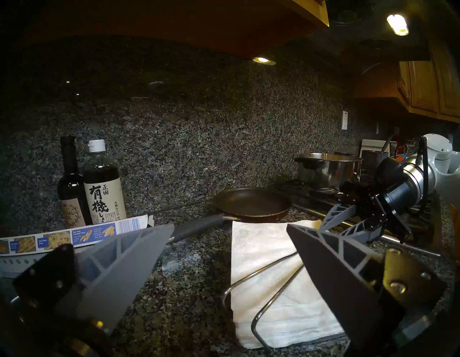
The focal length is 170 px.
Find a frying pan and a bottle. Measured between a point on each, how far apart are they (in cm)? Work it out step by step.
Frying pan: at (253, 205), depth: about 48.3 cm
Bottle: at (101, 176), depth: about 29.4 cm
Offset in the image plane: about 30.9 cm
Depth offset = 48.3 - 29.4 = 18.9 cm
Straight-line distance = sqrt(offset in the image plane^2 + depth offset^2) = sqrt(30.9^2 + 18.9^2) = 36.2 cm
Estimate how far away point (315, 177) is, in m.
0.50
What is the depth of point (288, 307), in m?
0.15
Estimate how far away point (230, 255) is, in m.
0.30
